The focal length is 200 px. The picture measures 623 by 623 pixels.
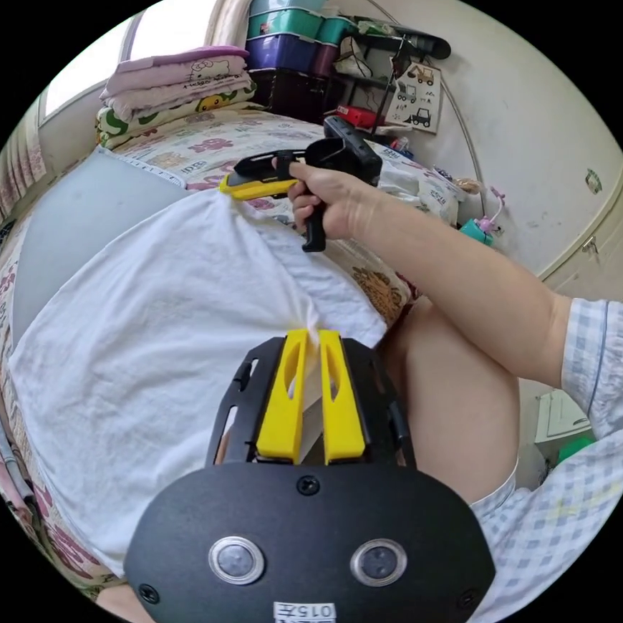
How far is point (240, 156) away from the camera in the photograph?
1.546 ft

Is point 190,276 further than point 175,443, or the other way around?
point 190,276

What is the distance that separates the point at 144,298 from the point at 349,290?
26.1 centimetres

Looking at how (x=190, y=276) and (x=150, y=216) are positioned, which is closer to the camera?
(x=190, y=276)

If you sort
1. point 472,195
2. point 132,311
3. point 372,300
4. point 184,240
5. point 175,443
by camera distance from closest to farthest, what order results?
1. point 175,443
2. point 132,311
3. point 184,240
4. point 372,300
5. point 472,195

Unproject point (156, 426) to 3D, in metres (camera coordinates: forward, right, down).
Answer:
(0.138, -0.150, 0.107)

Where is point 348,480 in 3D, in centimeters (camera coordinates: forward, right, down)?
(4.3, 1.0, 4.6)

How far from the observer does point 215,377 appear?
175 mm

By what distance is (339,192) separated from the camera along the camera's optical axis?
0.208 meters

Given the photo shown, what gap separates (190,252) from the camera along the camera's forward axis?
23.6 centimetres

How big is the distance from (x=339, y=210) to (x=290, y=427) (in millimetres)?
226

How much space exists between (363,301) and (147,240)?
32.3 cm

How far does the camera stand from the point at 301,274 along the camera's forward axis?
10.21 inches

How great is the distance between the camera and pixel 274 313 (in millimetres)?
220

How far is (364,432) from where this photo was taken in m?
0.063

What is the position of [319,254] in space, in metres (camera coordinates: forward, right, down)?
(0.293, 0.012, -0.084)

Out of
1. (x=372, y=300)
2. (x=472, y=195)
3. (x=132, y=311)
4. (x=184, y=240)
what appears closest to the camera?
(x=132, y=311)

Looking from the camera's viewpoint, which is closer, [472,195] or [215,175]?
[215,175]

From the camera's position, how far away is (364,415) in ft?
0.225

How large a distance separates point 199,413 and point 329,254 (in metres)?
0.281

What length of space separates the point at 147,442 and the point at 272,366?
17.4 cm

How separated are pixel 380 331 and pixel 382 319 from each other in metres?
0.019

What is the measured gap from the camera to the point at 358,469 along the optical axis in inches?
1.79
